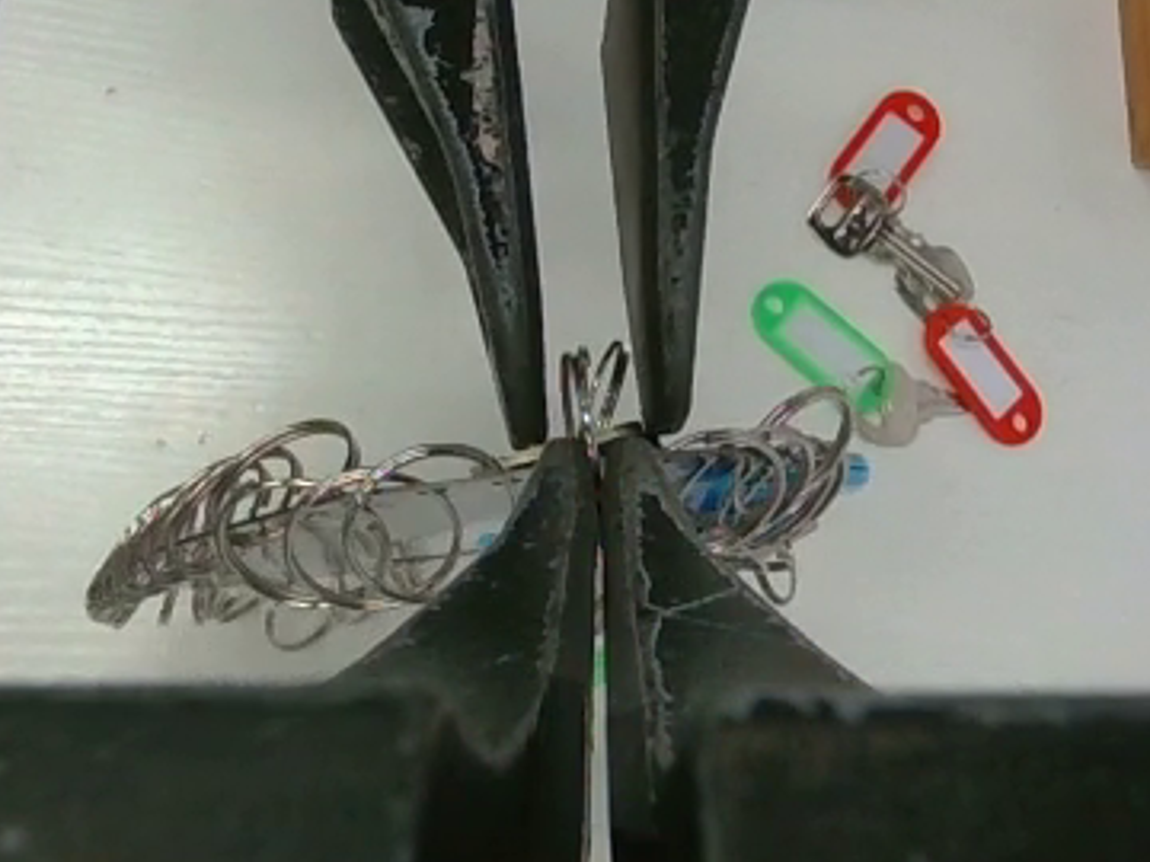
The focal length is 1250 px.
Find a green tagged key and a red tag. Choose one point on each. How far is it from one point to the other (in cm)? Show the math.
Green tagged key: at (816, 340), depth: about 36.7 cm
Red tag: at (963, 346), depth: about 37.7 cm
Gap in the image plane: about 4.6 cm
Depth gap = 37.7 - 36.7 = 1.0 cm
Distance = sqrt(gap in the image plane^2 + depth gap^2) = sqrt(4.6^2 + 1.0^2) = 4.7 cm
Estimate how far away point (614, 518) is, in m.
0.12
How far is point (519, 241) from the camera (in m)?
0.15
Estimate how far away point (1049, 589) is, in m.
0.36
